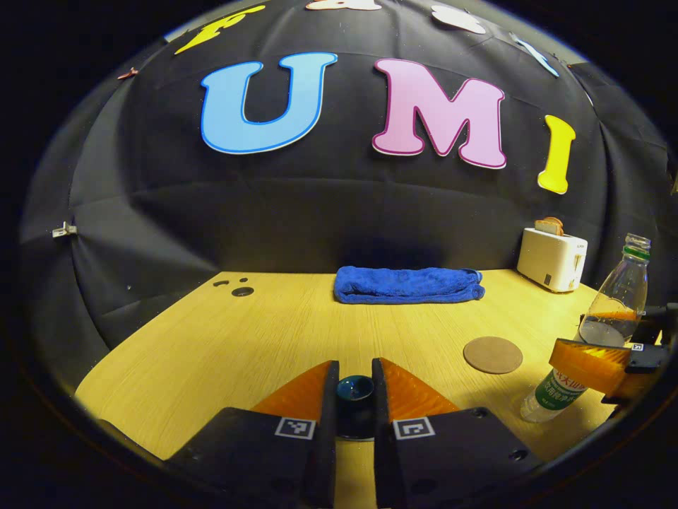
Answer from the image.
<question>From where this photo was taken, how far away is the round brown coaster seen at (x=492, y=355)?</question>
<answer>Approximately 23.1 cm</answer>
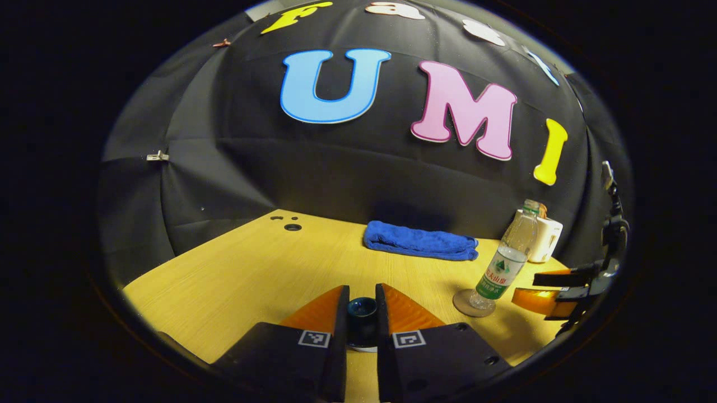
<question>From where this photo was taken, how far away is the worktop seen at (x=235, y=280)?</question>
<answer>Approximately 23.8 cm</answer>
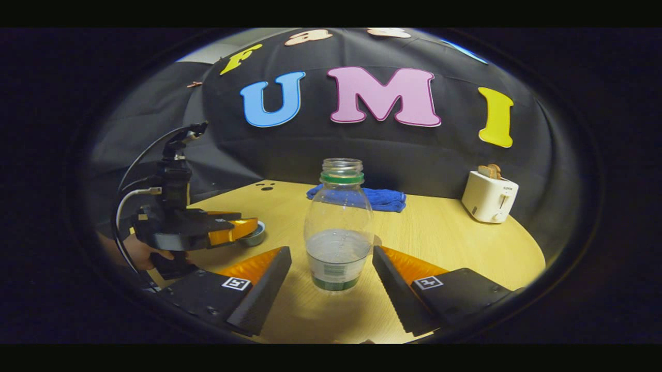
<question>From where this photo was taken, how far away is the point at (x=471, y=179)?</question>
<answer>Approximately 44.5 cm</answer>
